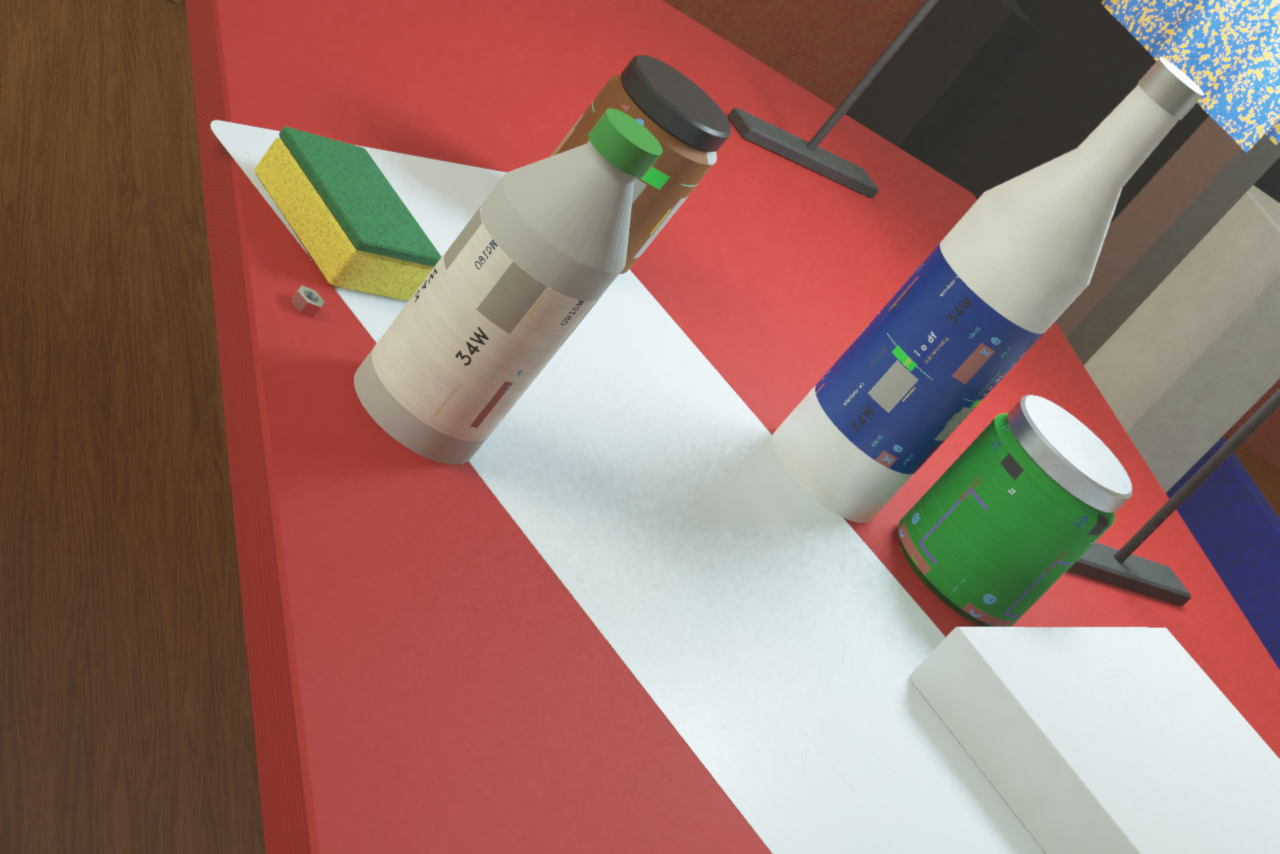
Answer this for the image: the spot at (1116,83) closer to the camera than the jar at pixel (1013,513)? no
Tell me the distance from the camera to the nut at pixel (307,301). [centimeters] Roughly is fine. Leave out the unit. 97
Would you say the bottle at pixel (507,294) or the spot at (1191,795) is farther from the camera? spot at (1191,795)
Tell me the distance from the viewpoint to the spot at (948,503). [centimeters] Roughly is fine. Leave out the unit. 120
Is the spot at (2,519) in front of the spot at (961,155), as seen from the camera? yes
